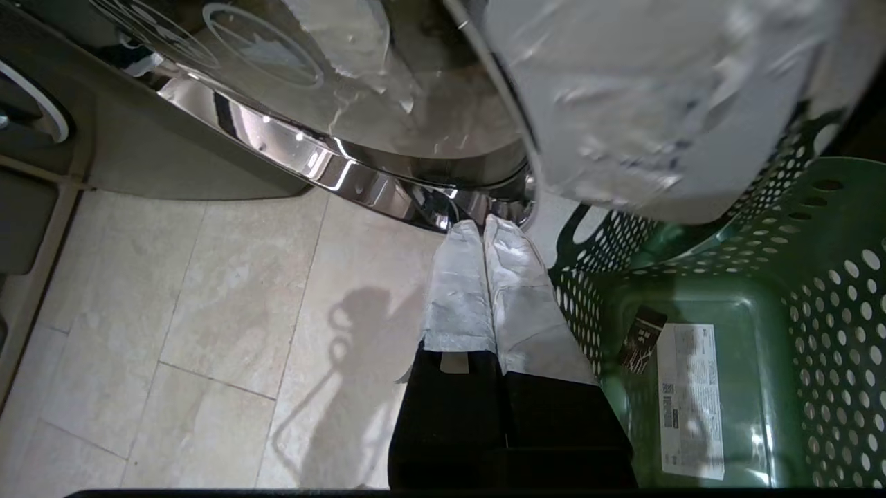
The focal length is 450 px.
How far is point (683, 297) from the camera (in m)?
0.612
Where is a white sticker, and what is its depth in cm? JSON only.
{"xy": [687, 350], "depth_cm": 60.3}
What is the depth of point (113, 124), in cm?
65.8
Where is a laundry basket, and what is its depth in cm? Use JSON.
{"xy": [783, 284], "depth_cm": 52.0}
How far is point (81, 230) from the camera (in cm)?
118.8
